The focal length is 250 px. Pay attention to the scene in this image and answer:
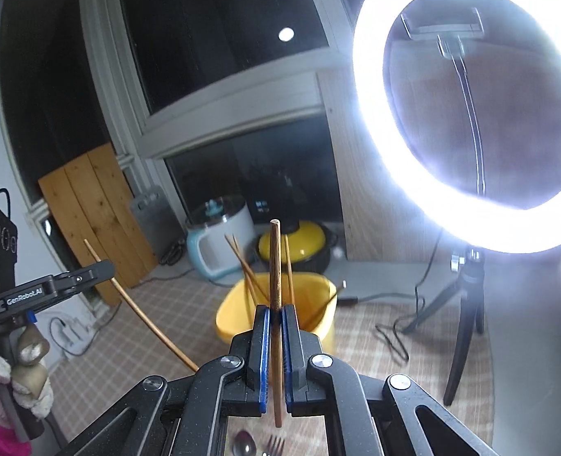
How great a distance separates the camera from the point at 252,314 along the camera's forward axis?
358 mm

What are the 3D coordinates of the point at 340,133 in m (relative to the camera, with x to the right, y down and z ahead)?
(0.115, -0.184, 0.457)

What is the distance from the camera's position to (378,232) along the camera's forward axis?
1.655ft

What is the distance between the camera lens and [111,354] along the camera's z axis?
0.448 meters

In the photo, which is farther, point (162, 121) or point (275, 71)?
point (162, 121)

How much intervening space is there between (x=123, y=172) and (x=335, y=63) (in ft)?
2.434

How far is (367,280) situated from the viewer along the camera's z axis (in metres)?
0.491

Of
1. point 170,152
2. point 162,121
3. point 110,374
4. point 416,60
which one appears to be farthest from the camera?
point 170,152

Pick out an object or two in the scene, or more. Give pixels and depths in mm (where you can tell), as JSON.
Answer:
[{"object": "metal spoon", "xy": [244, 446], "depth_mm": 238}, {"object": "metal fork", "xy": [273, 446], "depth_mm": 241}, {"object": "yellow plastic cup", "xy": [321, 298]}, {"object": "tripod", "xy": [464, 323], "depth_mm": 213}]

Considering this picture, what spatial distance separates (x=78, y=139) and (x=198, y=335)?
76.2 cm

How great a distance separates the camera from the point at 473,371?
0.242 metres

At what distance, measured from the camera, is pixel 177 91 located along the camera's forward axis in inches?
23.87

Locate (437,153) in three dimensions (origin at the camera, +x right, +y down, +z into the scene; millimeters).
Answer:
(290, -142, 387)

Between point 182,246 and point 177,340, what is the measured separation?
43.3cm

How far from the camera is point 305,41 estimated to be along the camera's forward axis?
428 mm

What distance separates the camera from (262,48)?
0.470 m

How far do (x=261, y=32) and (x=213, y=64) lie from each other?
152 mm

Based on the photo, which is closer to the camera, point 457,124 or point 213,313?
point 457,124
